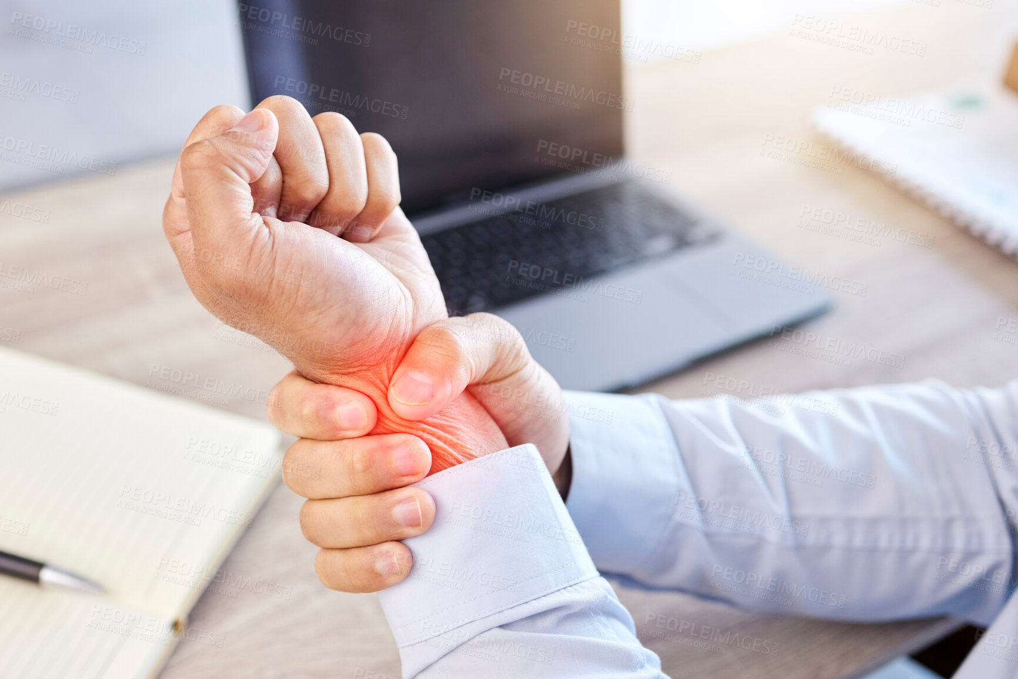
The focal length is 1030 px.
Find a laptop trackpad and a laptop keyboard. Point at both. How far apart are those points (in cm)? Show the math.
Laptop trackpad: at (618, 327), depth ≈ 62.0 cm
Laptop keyboard: at (556, 245), depth ≈ 67.8 cm
Gap in the image plane ≈ 6.5 cm
Depth gap = 67.8 - 62.0 = 5.8 cm
Total distance = √(gap in the image plane² + depth gap²) = √(6.5² + 5.8²) = 8.7 cm
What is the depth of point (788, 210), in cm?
73.9
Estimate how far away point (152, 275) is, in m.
0.675
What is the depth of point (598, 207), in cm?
71.1
